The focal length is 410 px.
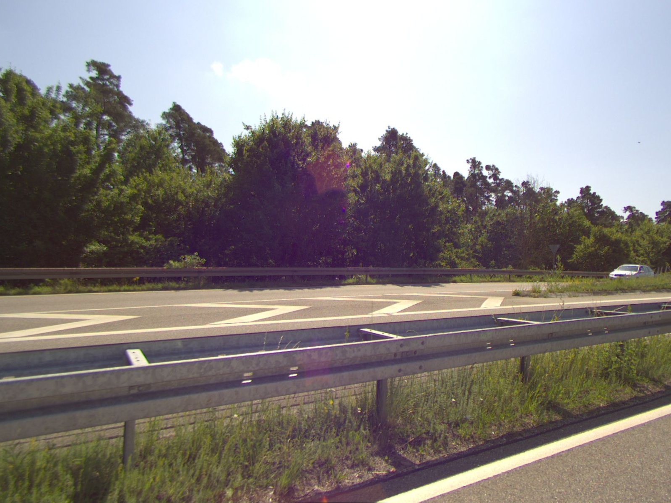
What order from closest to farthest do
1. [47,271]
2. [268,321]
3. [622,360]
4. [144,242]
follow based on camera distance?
[622,360] → [268,321] → [47,271] → [144,242]

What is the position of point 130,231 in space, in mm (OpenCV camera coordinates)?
(-8837, -817, 17850)

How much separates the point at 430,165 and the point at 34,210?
2010 cm

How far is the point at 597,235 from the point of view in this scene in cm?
4450

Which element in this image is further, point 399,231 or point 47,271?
point 399,231

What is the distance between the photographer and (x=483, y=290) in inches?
641

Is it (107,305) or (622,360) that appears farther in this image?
(107,305)

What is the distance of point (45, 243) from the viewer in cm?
1532

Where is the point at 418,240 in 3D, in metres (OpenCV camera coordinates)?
(5.49, -0.70, 27.19)

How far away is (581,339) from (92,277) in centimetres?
1677

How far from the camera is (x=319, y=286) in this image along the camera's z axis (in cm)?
1609

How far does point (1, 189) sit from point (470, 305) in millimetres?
16301

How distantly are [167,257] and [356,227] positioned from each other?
12.1m

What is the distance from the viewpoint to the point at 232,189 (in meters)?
20.0

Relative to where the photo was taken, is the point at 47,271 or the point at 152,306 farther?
the point at 47,271

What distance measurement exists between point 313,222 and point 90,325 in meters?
17.2

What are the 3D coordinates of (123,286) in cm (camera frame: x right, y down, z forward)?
(-709, 114, 1383)

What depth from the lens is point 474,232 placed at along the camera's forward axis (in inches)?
2256

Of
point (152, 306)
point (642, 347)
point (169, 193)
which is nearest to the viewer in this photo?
point (642, 347)

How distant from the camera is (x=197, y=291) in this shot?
43.7ft

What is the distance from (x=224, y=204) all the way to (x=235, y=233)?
5.52ft

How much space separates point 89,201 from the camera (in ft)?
55.1

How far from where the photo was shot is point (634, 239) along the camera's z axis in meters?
54.2
